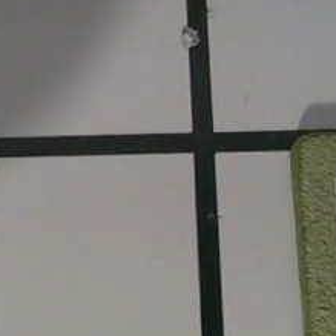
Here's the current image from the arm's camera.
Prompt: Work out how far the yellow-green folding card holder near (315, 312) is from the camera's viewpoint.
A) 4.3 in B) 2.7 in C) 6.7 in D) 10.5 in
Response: A) 4.3 in

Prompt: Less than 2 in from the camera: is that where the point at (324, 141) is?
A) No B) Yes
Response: A) No

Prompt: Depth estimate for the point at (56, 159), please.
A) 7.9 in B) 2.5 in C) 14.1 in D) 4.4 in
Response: D) 4.4 in

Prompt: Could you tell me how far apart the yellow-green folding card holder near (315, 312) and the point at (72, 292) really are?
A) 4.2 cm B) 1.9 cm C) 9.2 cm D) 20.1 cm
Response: A) 4.2 cm

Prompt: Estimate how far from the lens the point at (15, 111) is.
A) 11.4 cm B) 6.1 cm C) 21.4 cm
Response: A) 11.4 cm

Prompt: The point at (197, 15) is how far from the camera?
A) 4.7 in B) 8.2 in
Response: A) 4.7 in

